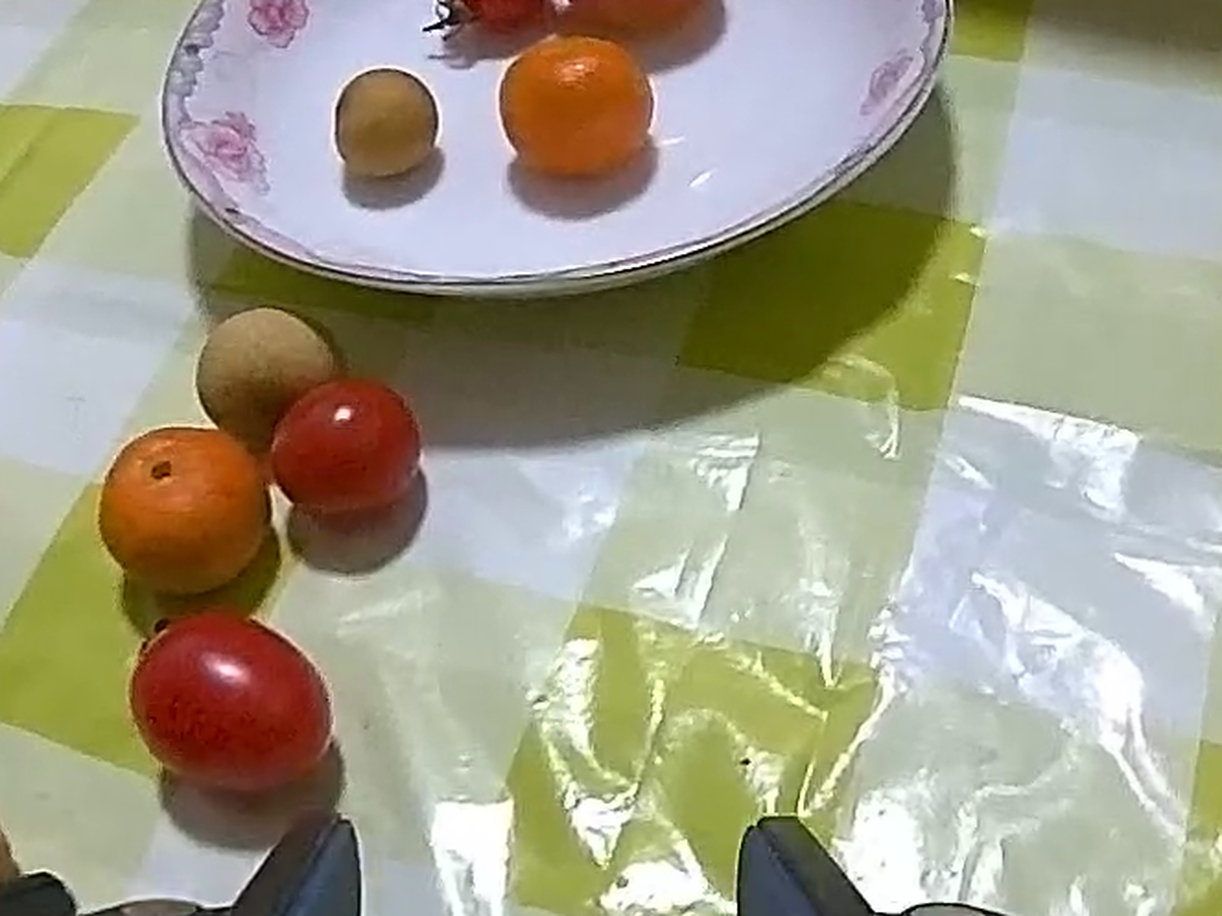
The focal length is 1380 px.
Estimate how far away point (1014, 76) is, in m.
0.305
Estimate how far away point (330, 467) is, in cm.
25.1
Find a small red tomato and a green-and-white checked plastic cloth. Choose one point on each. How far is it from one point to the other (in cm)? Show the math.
Small red tomato: pixel (231, 710), depth: about 21.9 cm
Green-and-white checked plastic cloth: pixel (1162, 509), depth: about 23.5 cm
Offset in the image plane: about 16.8 cm
Depth offset = 23.5 - 21.9 = 1.6 cm
Distance = sqrt(offset in the image plane^2 + depth offset^2) = sqrt(16.8^2 + 1.6^2) = 16.9 cm
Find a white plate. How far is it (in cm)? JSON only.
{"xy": [813, 52], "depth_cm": 30.8}
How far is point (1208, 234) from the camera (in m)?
0.269
